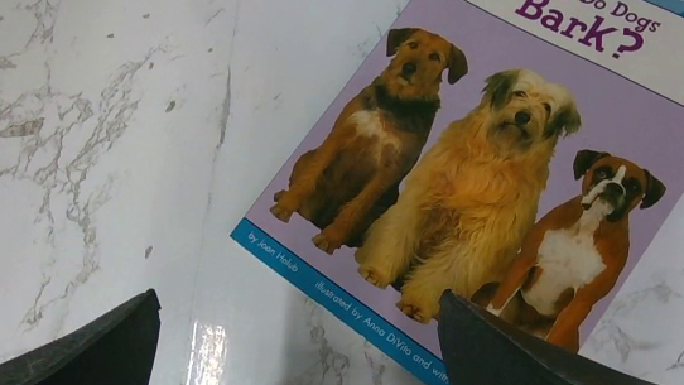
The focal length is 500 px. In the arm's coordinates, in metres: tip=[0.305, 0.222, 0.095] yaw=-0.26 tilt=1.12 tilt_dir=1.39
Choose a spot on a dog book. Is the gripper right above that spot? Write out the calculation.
Dog book: pixel (502, 158)
Where the gripper would land: (325, 326)
Gap right in the image ~ 0.083 m
Gap up in the image ~ 0.074 m
Image right, in the arm's axes = (cos(yaw), sin(yaw)) = (cos(-0.26), sin(-0.26)) = (0.966, -0.257)
Image up, in the arm's axes = (-sin(yaw), cos(yaw)) = (0.257, 0.966)
Move = gap right * image right + gap up * image up = 0.083 * (0.966, -0.257) + 0.074 * (0.257, 0.966) = (0.099, 0.050) m
Target = tip + move = (0.305, 0.222) + (0.099, 0.050) = (0.404, 0.272) m
Distance to move = sqrt(0.099**2 + 0.050**2) = 0.111 m
Lined up (within 0.02 m)? 0.111 >= 0.02, so no
